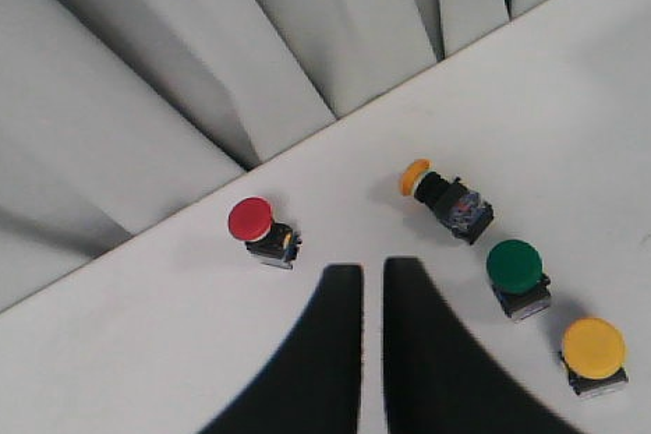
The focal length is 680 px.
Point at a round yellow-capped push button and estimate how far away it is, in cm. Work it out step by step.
Pixel: (594, 350)
Opposite edges: (562, 348), (625, 348)
Size in pixels = 625 - 562 = 63 px
Real size: about 3.8 cm
Distance = focal length * real size / size in pixels = 680 * 3.8 / 63 = 41.0 cm
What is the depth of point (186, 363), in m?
0.60
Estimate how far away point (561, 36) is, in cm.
66.7
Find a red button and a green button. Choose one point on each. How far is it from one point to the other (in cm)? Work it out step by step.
Red button: pixel (250, 217), depth: about 56.4 cm
Green button: pixel (513, 265), depth: about 48.1 cm
Offset in the image plane: about 20.4 cm
Depth offset = 56.4 - 48.1 = 8.3 cm
Straight-line distance = sqrt(offset in the image plane^2 + depth offset^2) = sqrt(20.4^2 + 8.3^2) = 22.0 cm
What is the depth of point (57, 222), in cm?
64.4
